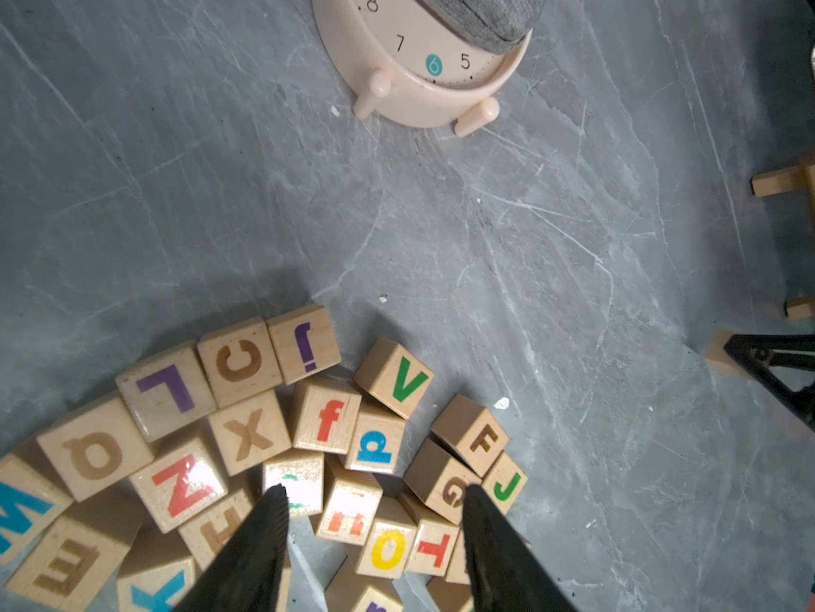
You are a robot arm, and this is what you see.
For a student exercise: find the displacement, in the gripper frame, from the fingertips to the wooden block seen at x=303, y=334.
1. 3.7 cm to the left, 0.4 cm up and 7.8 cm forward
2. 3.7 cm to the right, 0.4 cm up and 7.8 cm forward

1. 3.7 cm to the left, 0.4 cm up and 7.8 cm forward

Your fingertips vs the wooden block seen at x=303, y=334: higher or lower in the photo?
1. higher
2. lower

2. lower

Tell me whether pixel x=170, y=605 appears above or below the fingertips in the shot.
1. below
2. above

1. below

